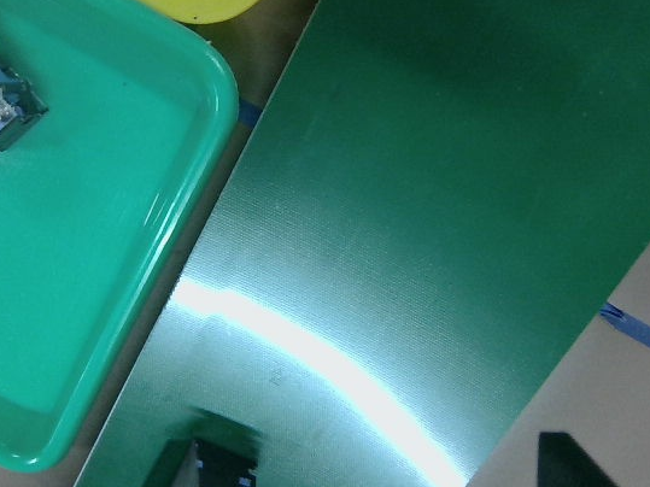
Q1. Tell me the distance from the viewpoint to pixel <607, 212>. Answer in cm. Round it.
A1. Around 21 centimetres

Q2. Any idea how far pixel <593, 357> is from pixel <75, 394>, in cm? Round it.
A2. Around 27 centimetres

Q3. For the log: distance between pixel <607, 212> and pixel <257, 234>, in cm? Round it.
A3. Around 13 centimetres

Q4. Distance of pixel <257, 234> from camera < 46 centimetres? True or false?
A4. True

Q5. How far off is pixel <334, 204> from pixel <186, 110>, in cm? Round it.
A5. Around 10 centimetres

